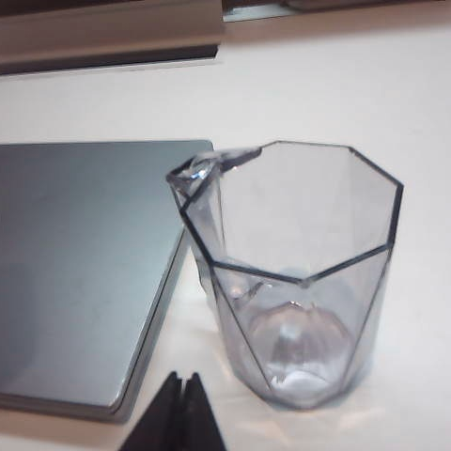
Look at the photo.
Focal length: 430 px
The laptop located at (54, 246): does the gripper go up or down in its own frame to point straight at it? down
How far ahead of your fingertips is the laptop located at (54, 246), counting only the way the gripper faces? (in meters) 0.166m
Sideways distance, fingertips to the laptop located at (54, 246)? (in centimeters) left 10.6cm
